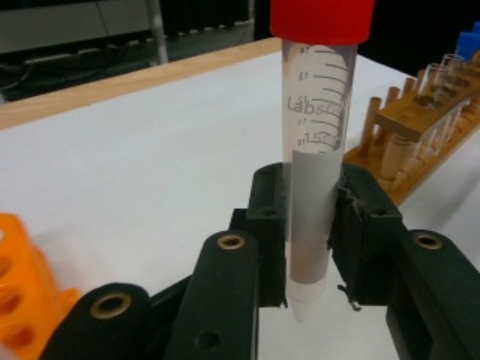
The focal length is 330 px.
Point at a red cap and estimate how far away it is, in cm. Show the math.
Pixel: (308, 21)
Endpoints: (270, 22), (369, 22)
Apparent size = 369 − 270 = 99 px
Real size ≈ 1.9 cm
Distance from the camera = focal length × real size / apparent size = 330 × 1.9 / 99 = 6.3 cm
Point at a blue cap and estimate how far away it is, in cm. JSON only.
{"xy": [470, 44], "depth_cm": 26.2}
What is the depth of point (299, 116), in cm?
7.1
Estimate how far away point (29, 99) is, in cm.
40.0
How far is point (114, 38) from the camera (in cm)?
194.9
